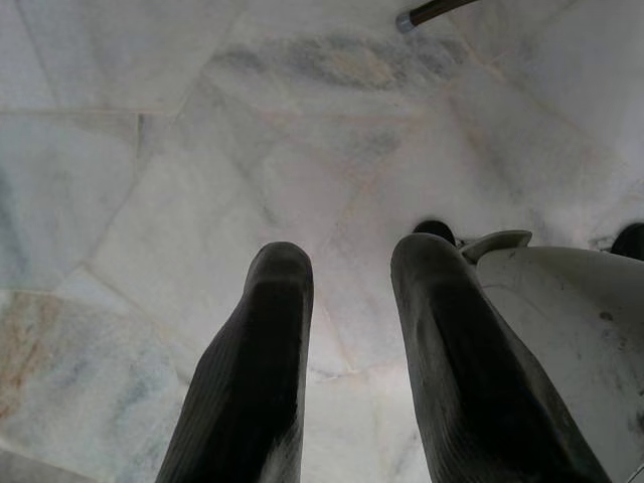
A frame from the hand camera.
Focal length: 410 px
What depth would a depth sensor at the camera report for the point at [390, 361]? Report lengths in millimetres. Format: JSON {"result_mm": 651}
the depth at the point at [396, 92]? Report lengths in millimetres. Format: JSON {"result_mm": 624}
Compute the depth of the point at [363, 463] in camera coordinates. Report lengths in millimetres. Format: JSON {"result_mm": 671}
From where this photo was taken, how far away is the point at [219, 195]? Report lengths in millimetres. Format: JSON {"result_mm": 662}
How far into the scene is the point at [109, 64], counting from the camera? Report lengths in millimetres. Format: JSON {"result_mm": 671}
depth from camera for the point at [528, 116]
Report lengths in millimetres. Format: JSON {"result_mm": 604}
